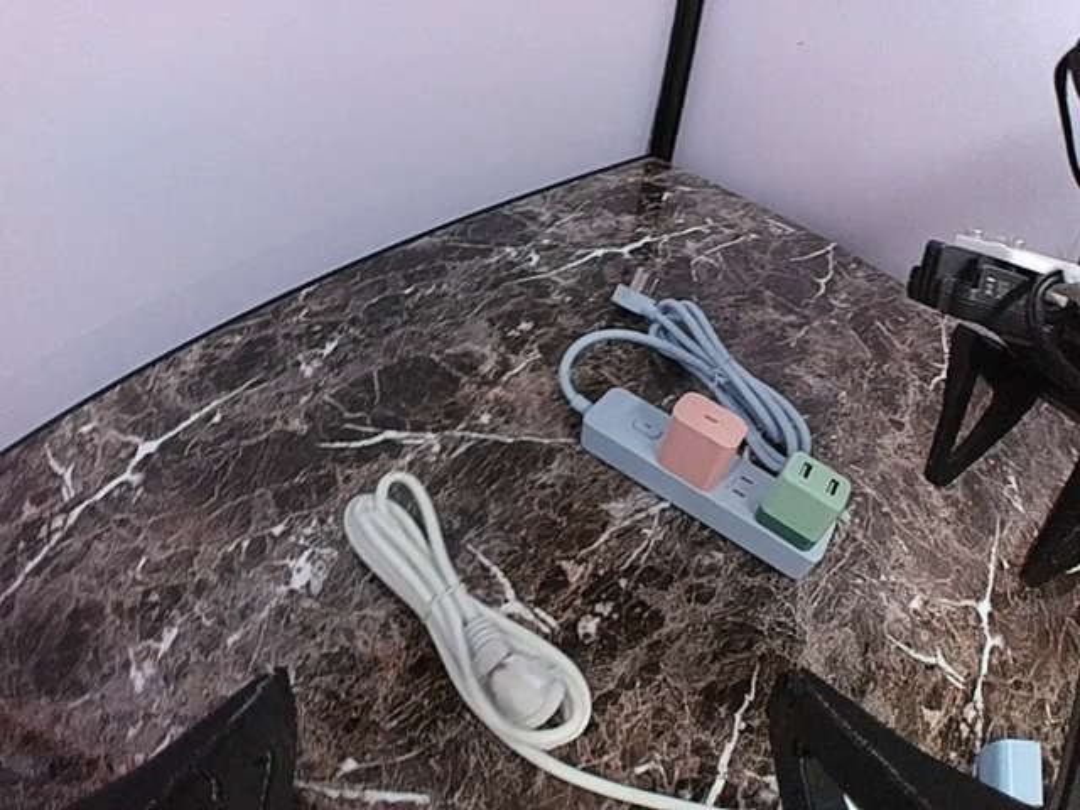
How wide does the pink charger seen at <706, 434> measure? Round it.
Answer:
Approximately 4cm
Estimate the real-world distance between the green plug seen at <807, 496> and the pink charger seen at <706, 434>. Round it.
Answer:
Approximately 7cm
